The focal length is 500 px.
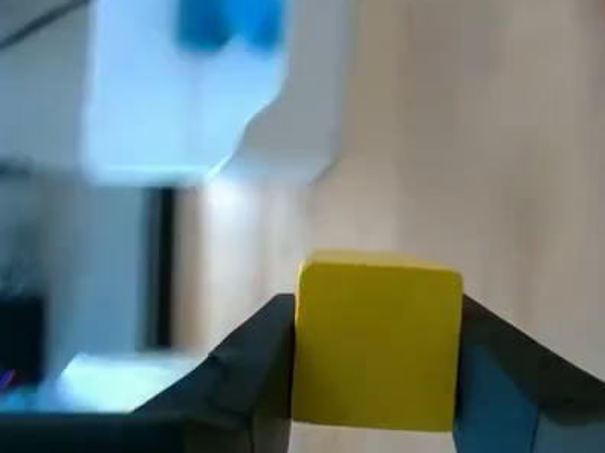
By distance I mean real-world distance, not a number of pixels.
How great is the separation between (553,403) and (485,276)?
0.553 feet

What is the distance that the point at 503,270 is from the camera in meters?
0.217

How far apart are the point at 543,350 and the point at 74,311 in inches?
99.23

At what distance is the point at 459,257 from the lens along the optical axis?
231 mm

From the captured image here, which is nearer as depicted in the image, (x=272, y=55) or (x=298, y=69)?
(x=298, y=69)

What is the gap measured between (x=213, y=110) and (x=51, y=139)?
253.4 cm

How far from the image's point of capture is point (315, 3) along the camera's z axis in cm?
25.2

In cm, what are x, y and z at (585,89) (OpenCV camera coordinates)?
(11.6, -5.6, 19.8)

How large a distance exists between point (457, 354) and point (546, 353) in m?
0.015

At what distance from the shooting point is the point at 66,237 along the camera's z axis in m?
2.405

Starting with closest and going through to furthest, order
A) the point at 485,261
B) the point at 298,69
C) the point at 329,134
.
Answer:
the point at 485,261 < the point at 298,69 < the point at 329,134

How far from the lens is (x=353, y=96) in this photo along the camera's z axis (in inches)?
10.85

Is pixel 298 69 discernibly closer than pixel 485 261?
No

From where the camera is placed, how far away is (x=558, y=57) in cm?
20.6

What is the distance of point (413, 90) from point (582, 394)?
8.30 inches

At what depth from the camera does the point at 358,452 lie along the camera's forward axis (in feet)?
0.862

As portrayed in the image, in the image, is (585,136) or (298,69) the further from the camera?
(298,69)

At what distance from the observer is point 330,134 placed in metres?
0.273

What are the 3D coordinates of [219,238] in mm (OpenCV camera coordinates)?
(-57, 9, 347)

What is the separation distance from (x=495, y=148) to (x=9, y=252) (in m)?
2.978

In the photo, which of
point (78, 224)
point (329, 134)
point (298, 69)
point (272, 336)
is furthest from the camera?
point (78, 224)

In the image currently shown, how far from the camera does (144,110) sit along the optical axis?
12.75 inches

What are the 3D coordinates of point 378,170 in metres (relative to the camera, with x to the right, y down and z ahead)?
(0.041, -0.030, 0.264)
